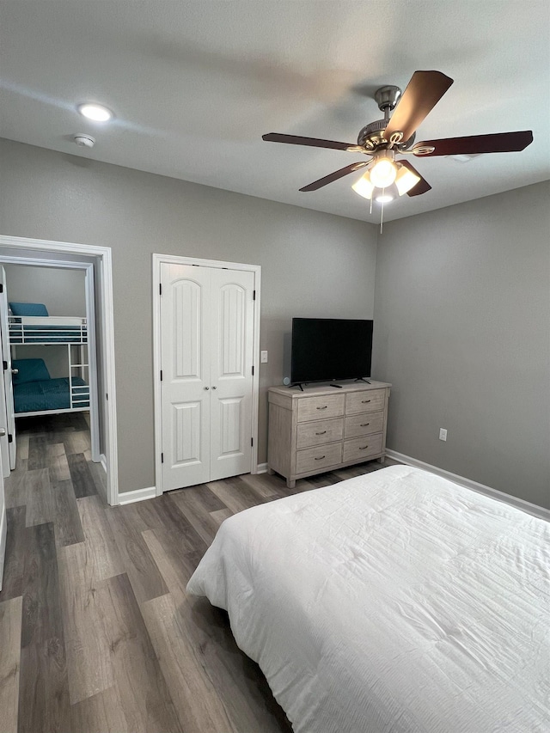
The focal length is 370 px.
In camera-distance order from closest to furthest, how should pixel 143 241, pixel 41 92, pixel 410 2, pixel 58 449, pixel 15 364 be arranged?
pixel 410 2 < pixel 41 92 < pixel 143 241 < pixel 58 449 < pixel 15 364

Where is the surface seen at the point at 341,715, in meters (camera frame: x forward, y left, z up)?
(1.01, -0.18, -0.96)

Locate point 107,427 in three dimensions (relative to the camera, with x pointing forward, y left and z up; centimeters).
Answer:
(292, 133, -49)

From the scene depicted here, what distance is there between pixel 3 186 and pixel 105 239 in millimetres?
648

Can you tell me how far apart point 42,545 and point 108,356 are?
136 centimetres

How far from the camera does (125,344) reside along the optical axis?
9.52 feet

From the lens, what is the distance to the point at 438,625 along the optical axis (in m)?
1.11

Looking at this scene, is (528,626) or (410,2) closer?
(528,626)

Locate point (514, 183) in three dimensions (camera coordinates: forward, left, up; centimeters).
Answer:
(288, -189, 144)

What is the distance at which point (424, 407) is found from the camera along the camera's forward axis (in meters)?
3.78

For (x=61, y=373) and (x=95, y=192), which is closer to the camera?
(x=95, y=192)

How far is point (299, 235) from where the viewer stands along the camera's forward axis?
3.66 metres

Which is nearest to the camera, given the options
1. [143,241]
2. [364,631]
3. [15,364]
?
[364,631]

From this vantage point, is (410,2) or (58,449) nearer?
(410,2)

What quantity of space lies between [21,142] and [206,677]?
10.5 feet

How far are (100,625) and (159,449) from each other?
4.74 feet

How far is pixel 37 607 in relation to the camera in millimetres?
1900

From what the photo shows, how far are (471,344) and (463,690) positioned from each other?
295cm

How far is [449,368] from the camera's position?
3.54 m

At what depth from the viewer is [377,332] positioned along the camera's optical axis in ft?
14.1

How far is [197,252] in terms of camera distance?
10.2 feet

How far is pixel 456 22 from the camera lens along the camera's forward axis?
1.40 meters

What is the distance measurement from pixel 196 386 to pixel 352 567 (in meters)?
2.22
